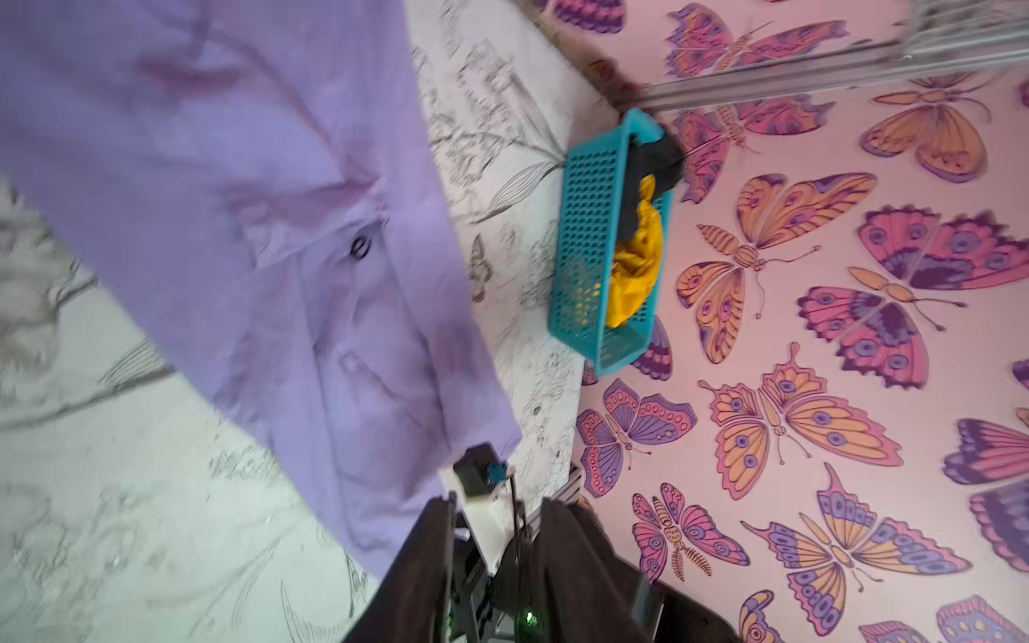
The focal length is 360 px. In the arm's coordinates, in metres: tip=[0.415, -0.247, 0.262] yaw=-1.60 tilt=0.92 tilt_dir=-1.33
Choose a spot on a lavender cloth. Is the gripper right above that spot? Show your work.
Lavender cloth: at (212, 132)
Spot straight below the gripper: (498, 519)
Error right in the image ≈ 0.022 m, ignoring height (the point only appears left of the landing spot because of the viewpoint)
Error up in the image ≈ 0.120 m
Image right, in the arm's axes = (cos(yaw), sin(yaw)) = (cos(-1.60), sin(-1.60)) = (-0.029, -1.000)
Image up, in the arm's axes = (-sin(yaw), cos(yaw)) = (1.000, -0.029)
Move = error right · image right + error up · image up = 0.022 · (-0.029, -1.000) + 0.120 · (1.000, -0.029) = (0.119, -0.025) m
New position = tip + move = (0.415, -0.247) + (0.119, -0.025) = (0.534, -0.272) m
Distance to move = √(0.119² + (-0.025)²) = 0.122 m
Lined up (within 0.02 m)? 0.122 ≥ 0.02, so no
